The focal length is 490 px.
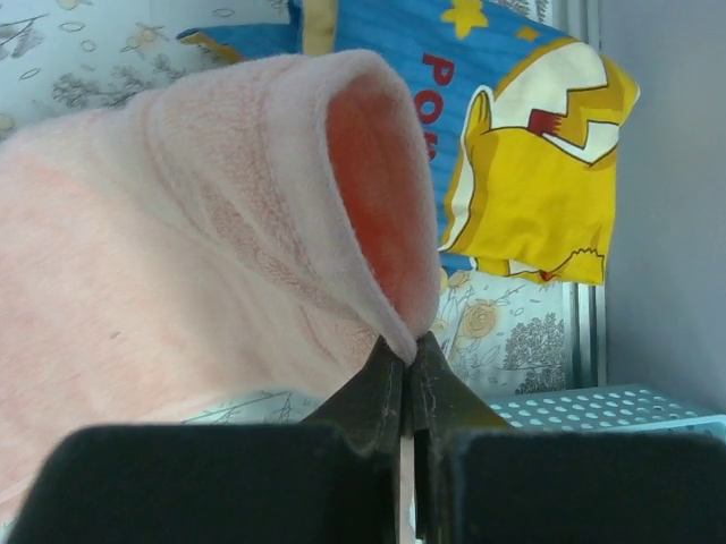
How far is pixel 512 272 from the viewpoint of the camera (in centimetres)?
34.4

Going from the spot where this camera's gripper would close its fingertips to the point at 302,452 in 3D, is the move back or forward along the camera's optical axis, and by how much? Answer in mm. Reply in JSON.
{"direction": "back", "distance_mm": 115}

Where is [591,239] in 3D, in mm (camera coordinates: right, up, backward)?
(155, 22, -319)

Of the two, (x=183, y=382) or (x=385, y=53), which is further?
(x=183, y=382)

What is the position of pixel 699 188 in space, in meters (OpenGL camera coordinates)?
(0.224, 0.056, -0.305)

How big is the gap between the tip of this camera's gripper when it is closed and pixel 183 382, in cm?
18.7

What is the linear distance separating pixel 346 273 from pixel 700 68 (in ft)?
0.994

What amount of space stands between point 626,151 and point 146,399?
37.2cm

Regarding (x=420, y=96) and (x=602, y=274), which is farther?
(x=602, y=274)

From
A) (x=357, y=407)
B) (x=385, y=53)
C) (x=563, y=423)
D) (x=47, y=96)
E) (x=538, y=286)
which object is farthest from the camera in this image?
(x=538, y=286)

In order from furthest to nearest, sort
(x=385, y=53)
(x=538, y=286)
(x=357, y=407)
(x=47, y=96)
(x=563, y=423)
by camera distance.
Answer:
(x=538, y=286), (x=563, y=423), (x=47, y=96), (x=385, y=53), (x=357, y=407)

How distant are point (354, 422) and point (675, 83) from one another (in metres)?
0.347

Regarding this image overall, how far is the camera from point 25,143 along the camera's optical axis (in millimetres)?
257

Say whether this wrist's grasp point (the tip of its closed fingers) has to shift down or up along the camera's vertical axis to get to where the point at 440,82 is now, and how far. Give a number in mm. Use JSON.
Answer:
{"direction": "up", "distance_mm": 125}

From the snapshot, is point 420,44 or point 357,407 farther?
point 420,44

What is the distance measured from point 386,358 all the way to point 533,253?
246 millimetres

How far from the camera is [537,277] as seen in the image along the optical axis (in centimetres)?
35.4

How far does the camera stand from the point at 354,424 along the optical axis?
7.7 cm

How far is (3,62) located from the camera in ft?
0.901

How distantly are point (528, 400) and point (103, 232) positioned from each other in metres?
0.294

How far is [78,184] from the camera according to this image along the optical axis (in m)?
0.253

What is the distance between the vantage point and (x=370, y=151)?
0.444 feet

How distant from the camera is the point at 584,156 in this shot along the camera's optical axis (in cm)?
30.1

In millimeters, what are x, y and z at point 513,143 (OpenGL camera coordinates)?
(94, 81, -301)

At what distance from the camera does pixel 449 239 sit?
0.302m

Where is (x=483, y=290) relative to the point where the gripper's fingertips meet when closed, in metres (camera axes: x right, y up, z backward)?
(0.075, 0.005, -0.206)

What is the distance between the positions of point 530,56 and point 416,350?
0.790 feet
